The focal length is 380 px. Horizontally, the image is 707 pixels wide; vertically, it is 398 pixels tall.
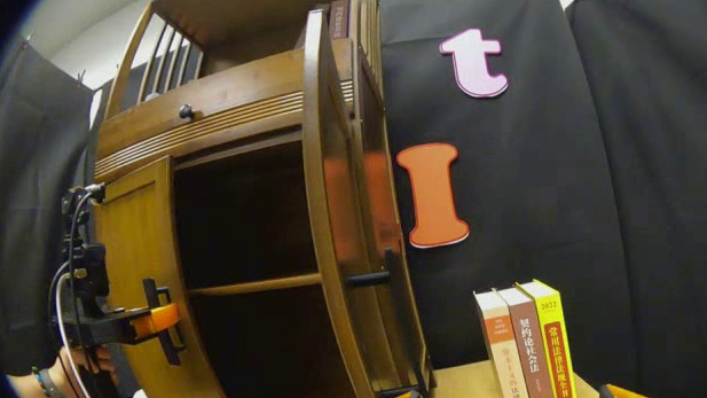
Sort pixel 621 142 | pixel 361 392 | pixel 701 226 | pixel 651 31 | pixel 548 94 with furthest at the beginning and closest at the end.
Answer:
pixel 548 94
pixel 621 142
pixel 651 31
pixel 701 226
pixel 361 392

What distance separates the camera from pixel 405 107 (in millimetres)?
1156

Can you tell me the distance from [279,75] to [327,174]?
43.8cm

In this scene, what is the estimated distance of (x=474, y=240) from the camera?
105.1 centimetres

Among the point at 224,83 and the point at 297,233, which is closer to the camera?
the point at 224,83

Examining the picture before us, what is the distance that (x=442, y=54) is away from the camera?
3.848 ft

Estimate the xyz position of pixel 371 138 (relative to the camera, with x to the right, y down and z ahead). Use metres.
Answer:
(0.029, -0.123, 0.661)

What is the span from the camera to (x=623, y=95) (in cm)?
91.1

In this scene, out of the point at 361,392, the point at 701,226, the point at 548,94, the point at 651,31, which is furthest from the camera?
the point at 548,94

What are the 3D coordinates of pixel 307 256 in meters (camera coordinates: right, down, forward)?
(-0.119, 0.154, 0.902)

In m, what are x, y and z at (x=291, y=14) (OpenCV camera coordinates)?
(-0.248, -0.617, 0.994)

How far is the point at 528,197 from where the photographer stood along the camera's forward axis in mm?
1027

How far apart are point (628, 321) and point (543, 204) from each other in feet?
1.761

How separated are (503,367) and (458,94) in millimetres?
953

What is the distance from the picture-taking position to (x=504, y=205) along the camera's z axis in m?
1.043

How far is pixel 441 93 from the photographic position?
1.145 metres

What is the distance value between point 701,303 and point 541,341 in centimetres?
59.3

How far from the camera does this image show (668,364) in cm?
68.9

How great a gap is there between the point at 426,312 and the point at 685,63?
44.03 inches

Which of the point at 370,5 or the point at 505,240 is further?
the point at 505,240

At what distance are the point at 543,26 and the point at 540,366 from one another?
1.306 meters

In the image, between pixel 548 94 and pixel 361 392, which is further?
pixel 548 94

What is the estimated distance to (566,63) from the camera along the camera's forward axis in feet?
3.503
